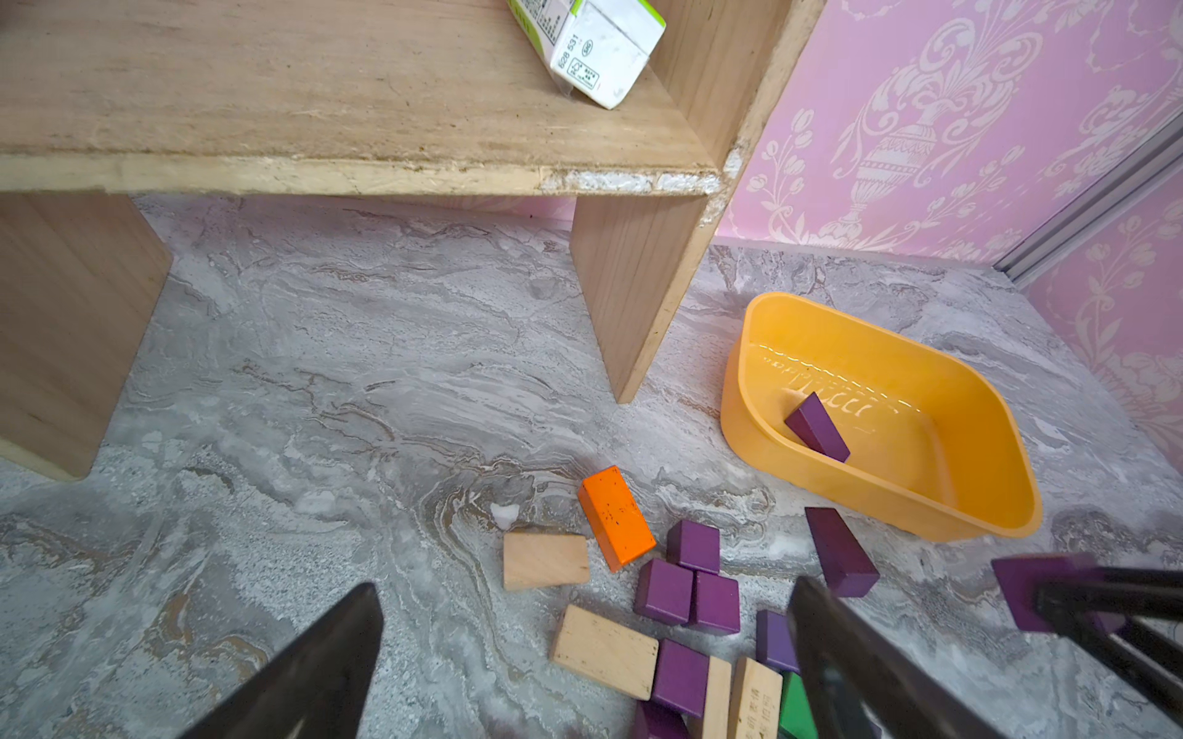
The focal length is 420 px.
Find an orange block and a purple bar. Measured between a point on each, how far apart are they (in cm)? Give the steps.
Orange block: pixel (605, 496), depth ≈ 29.8 cm
Purple bar: pixel (692, 540), depth ≈ 29.1 cm
Gap across the image ≈ 6.6 cm
Depth gap = 29.8 - 29.1 = 0.7 cm
Total distance = √(gap across the image² + depth gap²) = √(6.6² + 0.7²) = 6.6 cm
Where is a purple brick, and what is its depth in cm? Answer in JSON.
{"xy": [848, 568], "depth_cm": 30.9}
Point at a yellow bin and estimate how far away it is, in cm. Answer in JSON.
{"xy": [934, 473], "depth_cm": 39.2}
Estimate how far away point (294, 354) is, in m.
0.347
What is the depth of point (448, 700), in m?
0.243
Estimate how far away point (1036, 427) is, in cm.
45.4
